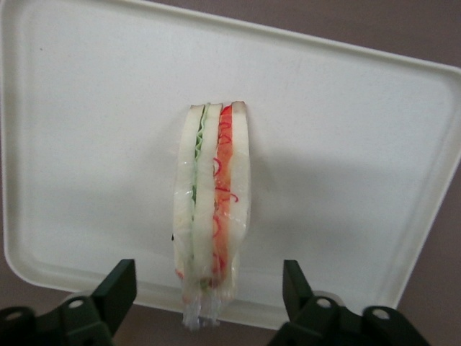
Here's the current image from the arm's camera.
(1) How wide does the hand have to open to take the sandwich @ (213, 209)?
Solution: 48 millimetres
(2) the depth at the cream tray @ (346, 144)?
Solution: 238 millimetres
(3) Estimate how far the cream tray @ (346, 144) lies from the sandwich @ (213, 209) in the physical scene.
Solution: 135 millimetres
